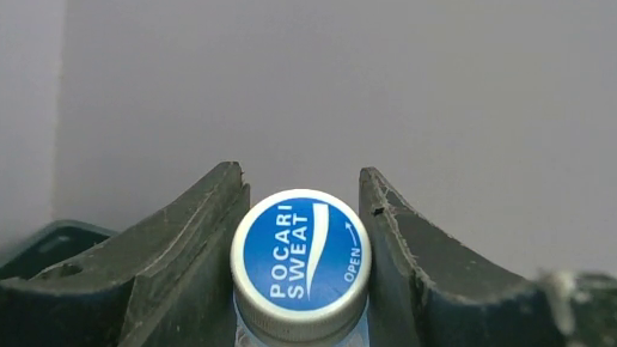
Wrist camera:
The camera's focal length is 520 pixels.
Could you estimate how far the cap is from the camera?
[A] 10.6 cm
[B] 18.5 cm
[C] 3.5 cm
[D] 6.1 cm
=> A
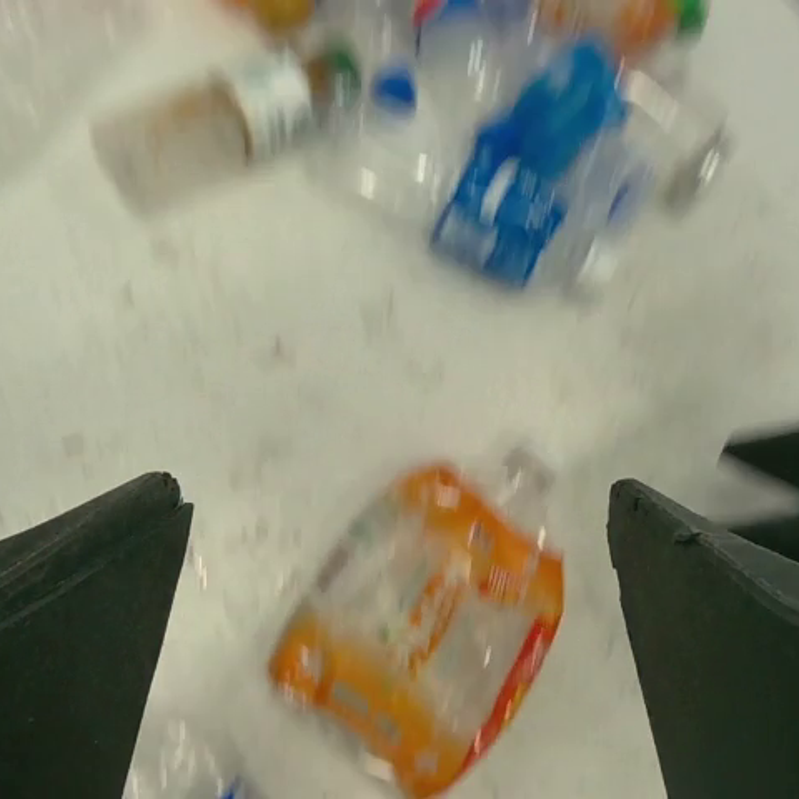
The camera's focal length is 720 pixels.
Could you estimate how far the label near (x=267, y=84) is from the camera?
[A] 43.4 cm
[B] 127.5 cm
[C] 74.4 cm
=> A
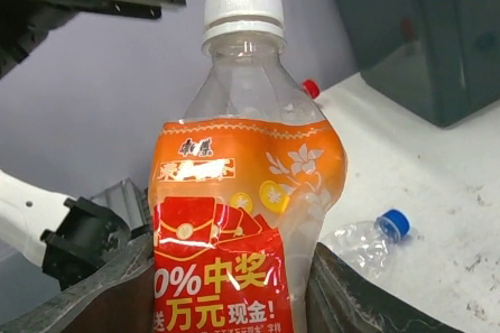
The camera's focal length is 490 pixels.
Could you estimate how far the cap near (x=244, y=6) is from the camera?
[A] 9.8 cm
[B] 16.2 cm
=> B
